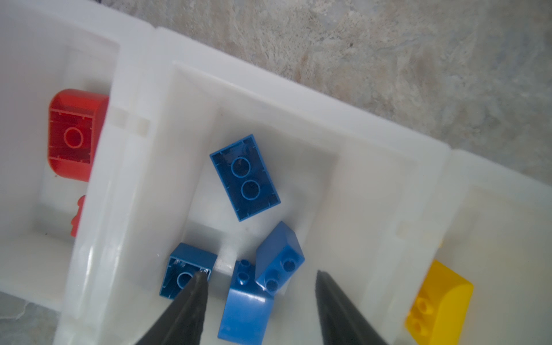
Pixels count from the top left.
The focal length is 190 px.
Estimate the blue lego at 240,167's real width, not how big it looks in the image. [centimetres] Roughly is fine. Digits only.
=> 3
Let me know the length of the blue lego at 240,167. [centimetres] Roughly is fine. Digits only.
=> 5
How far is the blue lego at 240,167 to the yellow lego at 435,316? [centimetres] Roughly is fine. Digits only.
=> 17
